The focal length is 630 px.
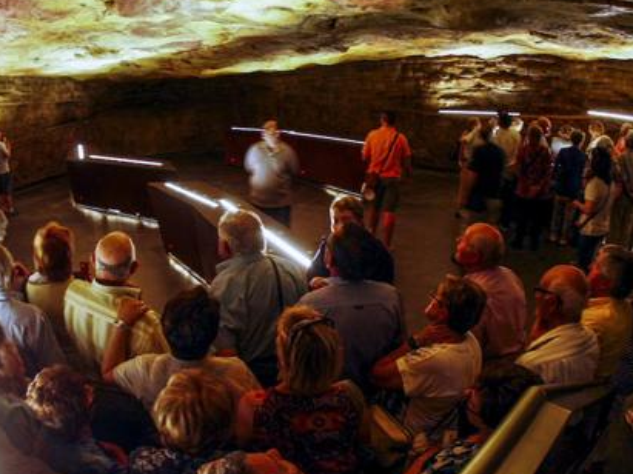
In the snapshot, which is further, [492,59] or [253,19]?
[492,59]

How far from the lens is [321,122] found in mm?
15012

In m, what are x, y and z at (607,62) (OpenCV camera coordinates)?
(5.11, -3.07, 11.13)

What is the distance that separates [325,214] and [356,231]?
642 centimetres

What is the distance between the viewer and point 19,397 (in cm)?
240

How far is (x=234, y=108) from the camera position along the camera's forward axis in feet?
53.0

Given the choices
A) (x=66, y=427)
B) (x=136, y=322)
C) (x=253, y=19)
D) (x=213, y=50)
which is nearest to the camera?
(x=66, y=427)

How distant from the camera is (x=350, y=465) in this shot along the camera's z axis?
2240 mm

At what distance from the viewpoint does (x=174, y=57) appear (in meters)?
10.0

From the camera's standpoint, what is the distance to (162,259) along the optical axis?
7.54 metres

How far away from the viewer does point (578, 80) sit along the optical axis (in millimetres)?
11774

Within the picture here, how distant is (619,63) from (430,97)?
3.69m

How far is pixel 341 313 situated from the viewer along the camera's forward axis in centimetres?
306

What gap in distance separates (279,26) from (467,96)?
628 cm

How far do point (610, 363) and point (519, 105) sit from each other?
33.5 feet

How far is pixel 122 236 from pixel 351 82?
38.4 ft

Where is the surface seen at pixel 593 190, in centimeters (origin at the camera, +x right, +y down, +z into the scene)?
(265, -45, 608)

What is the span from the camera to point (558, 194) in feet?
24.1

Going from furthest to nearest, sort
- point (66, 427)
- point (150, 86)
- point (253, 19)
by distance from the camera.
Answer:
point (150, 86) → point (253, 19) → point (66, 427)

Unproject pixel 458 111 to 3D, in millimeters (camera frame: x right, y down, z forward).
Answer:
(2917, -2590, 12997)

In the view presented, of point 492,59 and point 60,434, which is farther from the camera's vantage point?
point 492,59

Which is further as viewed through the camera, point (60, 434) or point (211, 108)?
point (211, 108)

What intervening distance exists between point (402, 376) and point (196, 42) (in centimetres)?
705
